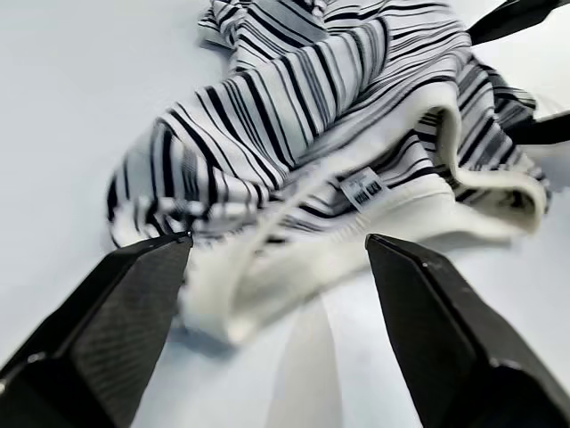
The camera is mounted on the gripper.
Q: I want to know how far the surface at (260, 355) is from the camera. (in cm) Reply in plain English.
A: The surface at (260, 355) sits about 12.1 centimetres away.
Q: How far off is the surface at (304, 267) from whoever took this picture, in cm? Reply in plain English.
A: I'd say 12.9 centimetres.
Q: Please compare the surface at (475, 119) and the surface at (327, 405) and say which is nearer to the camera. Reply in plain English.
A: The nearer one is the surface at (327, 405).
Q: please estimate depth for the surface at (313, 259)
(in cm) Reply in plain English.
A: 13.1 centimetres from the camera.
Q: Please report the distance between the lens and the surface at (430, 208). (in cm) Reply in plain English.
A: I'd say 13.6 centimetres.
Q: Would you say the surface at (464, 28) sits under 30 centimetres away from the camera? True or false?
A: True
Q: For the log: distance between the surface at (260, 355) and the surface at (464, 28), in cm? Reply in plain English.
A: About 22.0 centimetres.
